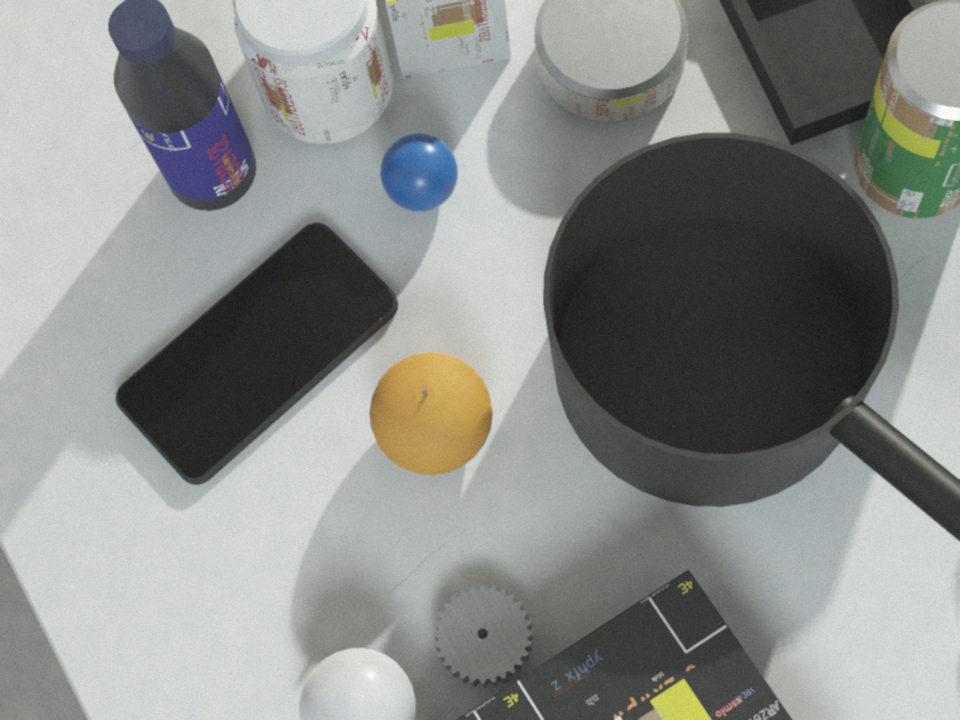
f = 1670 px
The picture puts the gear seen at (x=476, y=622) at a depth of 84 centimetres.
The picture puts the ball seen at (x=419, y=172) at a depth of 90 centimetres.
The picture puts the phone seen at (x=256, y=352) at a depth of 90 centimetres.
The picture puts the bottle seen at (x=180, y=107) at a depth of 84 centimetres.
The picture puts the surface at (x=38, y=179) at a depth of 96 centimetres.
